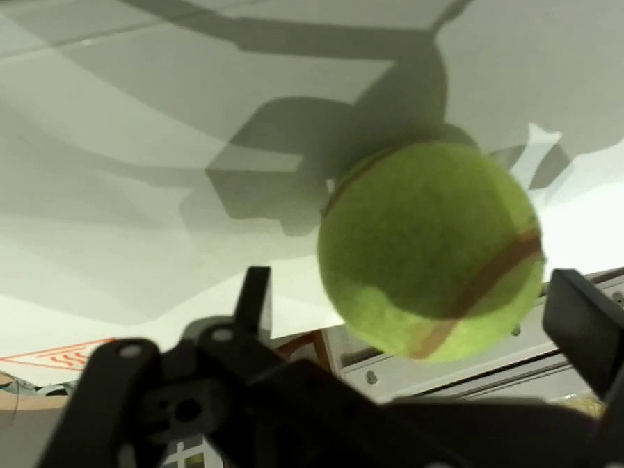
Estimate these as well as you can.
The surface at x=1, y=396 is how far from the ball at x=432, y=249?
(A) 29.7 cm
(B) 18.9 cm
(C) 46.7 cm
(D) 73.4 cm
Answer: D
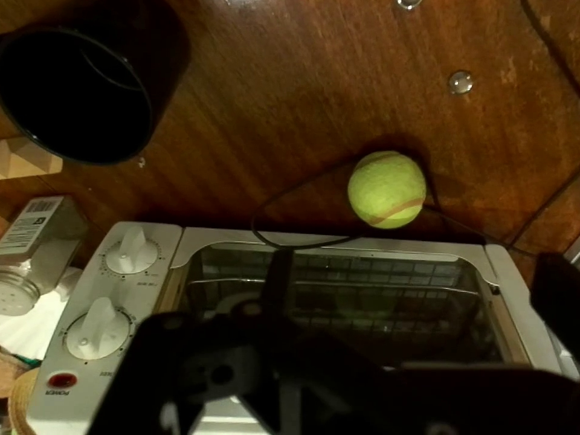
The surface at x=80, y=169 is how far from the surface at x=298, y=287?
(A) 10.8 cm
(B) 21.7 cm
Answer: B
